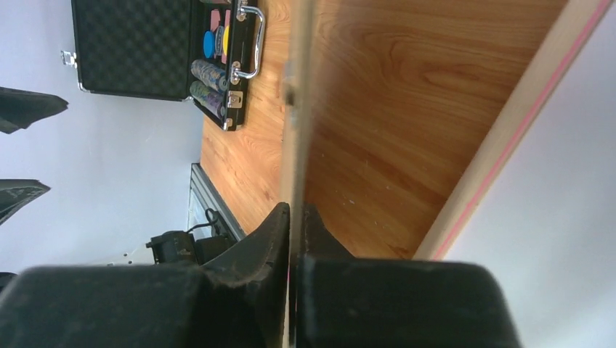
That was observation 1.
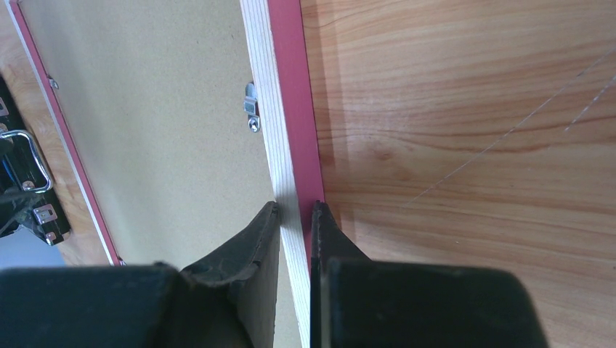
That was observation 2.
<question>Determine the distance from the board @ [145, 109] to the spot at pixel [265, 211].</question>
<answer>15.4 centimeters</answer>
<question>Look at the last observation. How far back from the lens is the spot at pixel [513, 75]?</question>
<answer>9.0 centimeters</answer>
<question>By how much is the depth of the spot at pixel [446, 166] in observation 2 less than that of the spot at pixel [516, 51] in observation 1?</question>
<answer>9.0 centimeters</answer>
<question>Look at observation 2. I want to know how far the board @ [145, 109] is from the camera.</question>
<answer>22.7 centimeters</answer>
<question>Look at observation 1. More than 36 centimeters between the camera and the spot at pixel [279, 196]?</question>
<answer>yep</answer>
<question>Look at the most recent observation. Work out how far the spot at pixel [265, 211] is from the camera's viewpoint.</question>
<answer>12.8 centimeters</answer>
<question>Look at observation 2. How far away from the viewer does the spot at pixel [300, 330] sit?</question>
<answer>17.2 centimeters</answer>
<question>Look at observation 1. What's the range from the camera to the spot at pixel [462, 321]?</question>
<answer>3.0 centimeters</answer>
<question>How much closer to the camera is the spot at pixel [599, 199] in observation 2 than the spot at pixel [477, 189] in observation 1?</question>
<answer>13.0 centimeters</answer>
